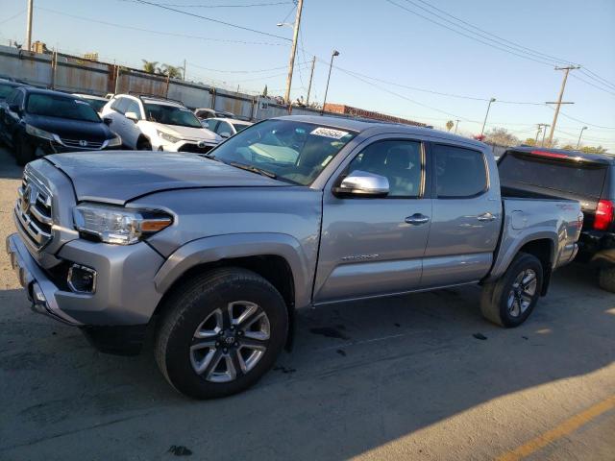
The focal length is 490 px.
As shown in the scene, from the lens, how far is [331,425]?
3.09 m

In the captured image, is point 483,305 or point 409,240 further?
point 483,305

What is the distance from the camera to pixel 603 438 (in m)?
3.47

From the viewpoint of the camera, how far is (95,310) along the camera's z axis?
2652 millimetres

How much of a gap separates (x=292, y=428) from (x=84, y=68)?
84.4 feet

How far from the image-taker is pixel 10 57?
77.6 feet

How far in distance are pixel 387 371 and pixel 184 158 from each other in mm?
2352

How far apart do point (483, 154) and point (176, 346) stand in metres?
3.45

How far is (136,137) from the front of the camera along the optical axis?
36.1 ft

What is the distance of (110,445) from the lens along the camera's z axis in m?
2.65

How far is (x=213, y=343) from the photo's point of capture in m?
3.03

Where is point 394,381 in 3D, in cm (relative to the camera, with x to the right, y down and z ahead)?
(67, 116, 378)

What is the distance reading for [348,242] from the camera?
3.52 m

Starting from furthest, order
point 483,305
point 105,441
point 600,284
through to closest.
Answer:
1. point 600,284
2. point 483,305
3. point 105,441

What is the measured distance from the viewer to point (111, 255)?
8.56 ft

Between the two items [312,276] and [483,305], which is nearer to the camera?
[312,276]

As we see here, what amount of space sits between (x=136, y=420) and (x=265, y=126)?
2704mm

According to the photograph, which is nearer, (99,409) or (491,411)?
(99,409)

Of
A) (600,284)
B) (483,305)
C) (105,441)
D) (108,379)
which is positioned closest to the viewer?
(105,441)

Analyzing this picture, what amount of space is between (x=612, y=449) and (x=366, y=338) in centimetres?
197

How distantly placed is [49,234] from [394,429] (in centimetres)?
243

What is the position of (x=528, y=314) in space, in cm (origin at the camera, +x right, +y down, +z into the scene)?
(247, 94, 549)

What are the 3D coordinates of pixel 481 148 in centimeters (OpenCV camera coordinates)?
(171, -80, 482)
